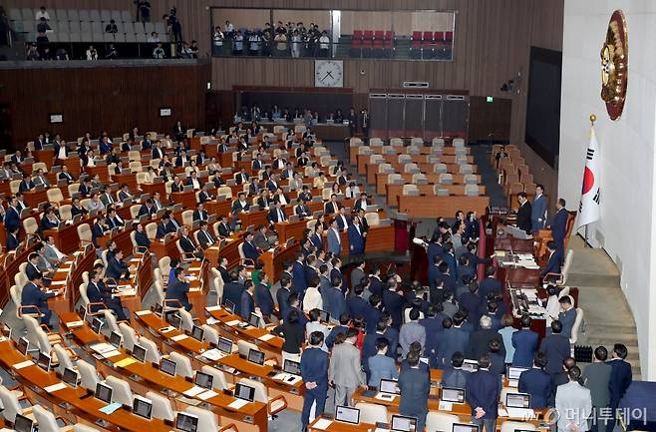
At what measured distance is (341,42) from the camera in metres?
35.4

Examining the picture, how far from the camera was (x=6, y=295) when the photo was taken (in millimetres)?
16297

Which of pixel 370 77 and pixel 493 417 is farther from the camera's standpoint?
pixel 370 77

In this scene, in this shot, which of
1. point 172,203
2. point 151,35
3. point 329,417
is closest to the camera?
point 329,417

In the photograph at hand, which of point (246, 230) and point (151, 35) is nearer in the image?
point (246, 230)

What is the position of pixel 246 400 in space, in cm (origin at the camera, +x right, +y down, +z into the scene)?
(-101, 229, 1084)

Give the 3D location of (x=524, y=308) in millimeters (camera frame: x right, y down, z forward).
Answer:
(3193, 1503, 14164)

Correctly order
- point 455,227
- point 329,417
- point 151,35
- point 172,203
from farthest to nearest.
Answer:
1. point 151,35
2. point 172,203
3. point 455,227
4. point 329,417

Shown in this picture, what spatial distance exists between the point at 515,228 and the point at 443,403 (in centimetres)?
791

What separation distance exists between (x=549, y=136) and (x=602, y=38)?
24.0ft

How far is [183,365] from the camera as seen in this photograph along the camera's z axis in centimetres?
1155

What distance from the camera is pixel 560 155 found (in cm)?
2098

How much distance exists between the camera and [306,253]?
1681 centimetres

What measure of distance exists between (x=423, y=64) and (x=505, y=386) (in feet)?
83.0

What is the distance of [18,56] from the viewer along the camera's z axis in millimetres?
27734

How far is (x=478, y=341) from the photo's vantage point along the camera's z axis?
11.8 metres

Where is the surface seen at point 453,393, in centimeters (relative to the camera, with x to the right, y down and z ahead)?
(156, 221, 1088)

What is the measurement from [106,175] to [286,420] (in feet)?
49.9

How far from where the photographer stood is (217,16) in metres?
37.7

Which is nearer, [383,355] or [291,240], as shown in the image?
[383,355]

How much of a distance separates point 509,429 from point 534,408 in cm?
119

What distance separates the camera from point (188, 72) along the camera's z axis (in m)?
32.7

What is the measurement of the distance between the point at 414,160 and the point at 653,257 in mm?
16065
